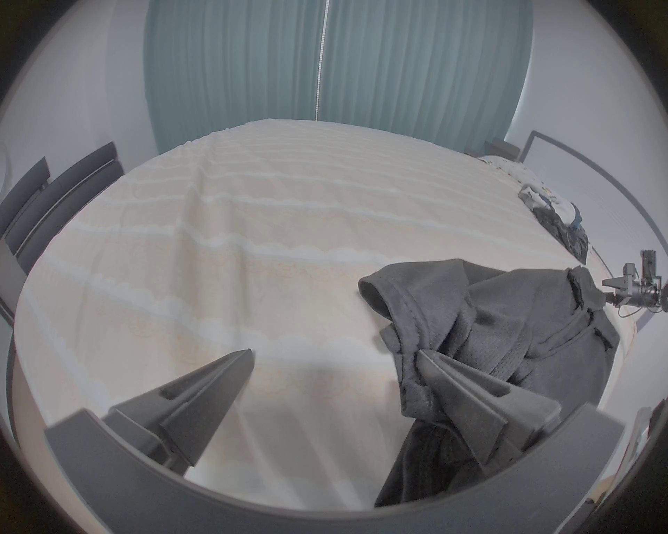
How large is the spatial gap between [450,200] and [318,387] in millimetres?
345

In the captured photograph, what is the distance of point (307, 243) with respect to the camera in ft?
0.512

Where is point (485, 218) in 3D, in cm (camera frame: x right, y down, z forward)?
(27.2, -8.7, 25.8)

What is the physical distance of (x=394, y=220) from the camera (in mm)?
200

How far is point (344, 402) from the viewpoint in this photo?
80 millimetres

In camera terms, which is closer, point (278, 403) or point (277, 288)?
point (278, 403)

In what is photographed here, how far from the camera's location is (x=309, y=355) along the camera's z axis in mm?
95

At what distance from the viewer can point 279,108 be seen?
1.077 meters

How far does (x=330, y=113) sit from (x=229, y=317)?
1.574 metres

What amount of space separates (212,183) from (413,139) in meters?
1.065

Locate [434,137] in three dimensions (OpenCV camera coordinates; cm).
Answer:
(85.0, -109.1, 118.9)

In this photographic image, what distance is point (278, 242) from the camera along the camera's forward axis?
15.3 centimetres

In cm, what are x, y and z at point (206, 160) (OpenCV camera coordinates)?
(-25.3, -21.4, 27.9)

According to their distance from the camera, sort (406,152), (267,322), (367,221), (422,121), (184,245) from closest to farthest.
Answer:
(267,322)
(184,245)
(367,221)
(406,152)
(422,121)

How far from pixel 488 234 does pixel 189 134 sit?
7.115 ft

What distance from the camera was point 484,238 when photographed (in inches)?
8.30

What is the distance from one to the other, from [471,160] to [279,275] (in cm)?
129.2

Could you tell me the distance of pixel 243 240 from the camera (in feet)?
0.486

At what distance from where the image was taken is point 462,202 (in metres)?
0.287

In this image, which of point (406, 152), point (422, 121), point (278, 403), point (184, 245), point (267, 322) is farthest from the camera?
point (422, 121)

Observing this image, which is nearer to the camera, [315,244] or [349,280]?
[349,280]

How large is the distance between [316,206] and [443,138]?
1716mm

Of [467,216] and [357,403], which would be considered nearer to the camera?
[357,403]
